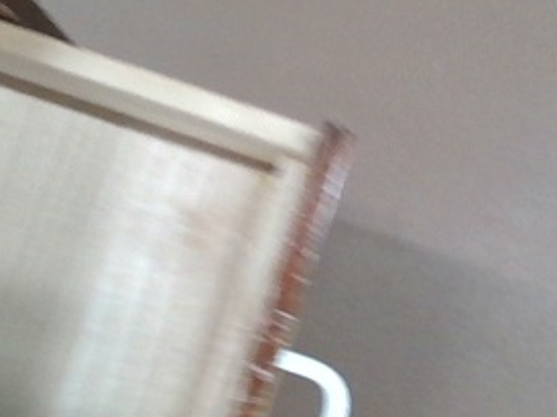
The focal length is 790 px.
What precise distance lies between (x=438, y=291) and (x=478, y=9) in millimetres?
166

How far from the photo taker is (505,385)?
440 millimetres

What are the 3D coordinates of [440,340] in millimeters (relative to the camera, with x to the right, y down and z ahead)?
(92, 76, 443)

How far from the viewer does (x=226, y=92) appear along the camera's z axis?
45.6 cm

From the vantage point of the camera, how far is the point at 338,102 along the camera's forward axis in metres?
0.456

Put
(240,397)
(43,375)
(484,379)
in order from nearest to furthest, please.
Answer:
(240,397), (43,375), (484,379)

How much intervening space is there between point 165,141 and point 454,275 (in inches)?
7.79

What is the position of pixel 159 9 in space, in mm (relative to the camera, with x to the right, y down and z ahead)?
(-68, -114, 461)

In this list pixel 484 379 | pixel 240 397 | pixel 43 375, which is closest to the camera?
pixel 240 397

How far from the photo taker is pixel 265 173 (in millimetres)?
329

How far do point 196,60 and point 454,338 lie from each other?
0.712 feet

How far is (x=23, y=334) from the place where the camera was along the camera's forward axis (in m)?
0.327

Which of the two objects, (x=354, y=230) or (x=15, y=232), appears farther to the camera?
(x=354, y=230)

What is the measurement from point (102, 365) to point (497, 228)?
240 millimetres

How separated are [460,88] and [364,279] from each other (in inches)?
4.87

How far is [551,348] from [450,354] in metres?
0.059

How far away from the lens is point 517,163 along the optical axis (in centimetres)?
45.2

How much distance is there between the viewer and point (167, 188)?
0.331 meters

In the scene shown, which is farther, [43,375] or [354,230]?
[354,230]

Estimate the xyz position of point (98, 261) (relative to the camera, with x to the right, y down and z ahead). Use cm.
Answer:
(-7.4, 2.2, 32.9)

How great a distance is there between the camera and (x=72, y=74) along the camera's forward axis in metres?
0.305

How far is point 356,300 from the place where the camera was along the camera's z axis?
0.445 m
